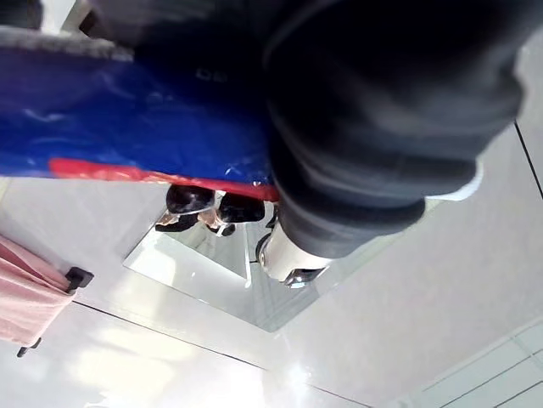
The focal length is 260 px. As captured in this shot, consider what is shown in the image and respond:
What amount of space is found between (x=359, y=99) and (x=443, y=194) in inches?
1.45

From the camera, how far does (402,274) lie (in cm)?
95.0

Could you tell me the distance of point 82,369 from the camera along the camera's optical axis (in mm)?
917

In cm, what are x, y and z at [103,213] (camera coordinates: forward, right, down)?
(61.3, -41.8, 0.0)

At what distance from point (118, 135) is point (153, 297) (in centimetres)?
86.0

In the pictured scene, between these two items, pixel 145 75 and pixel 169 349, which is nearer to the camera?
pixel 145 75

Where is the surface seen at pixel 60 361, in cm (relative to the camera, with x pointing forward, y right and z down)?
(87.8, -74.9, 50.4)

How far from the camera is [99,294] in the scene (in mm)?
756

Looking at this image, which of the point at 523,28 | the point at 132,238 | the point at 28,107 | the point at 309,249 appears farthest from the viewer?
the point at 132,238

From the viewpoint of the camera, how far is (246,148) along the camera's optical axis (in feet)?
0.266

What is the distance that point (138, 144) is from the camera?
7.3cm

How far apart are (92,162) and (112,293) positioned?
85.6 centimetres

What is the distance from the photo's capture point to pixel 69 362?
0.889 meters

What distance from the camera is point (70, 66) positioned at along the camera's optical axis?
0.201 ft

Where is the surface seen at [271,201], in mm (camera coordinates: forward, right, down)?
(98, -3, -5)

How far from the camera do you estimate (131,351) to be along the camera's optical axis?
0.916 metres

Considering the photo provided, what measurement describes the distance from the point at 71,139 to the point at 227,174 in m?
0.042

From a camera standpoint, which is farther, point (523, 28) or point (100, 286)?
point (100, 286)

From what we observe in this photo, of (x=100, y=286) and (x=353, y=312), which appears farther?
(x=353, y=312)

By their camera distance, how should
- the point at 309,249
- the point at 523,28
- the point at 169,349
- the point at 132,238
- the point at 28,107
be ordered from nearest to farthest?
the point at 523,28 < the point at 28,107 < the point at 309,249 < the point at 132,238 < the point at 169,349

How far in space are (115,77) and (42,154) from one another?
0.096ft

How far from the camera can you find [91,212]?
0.605 m
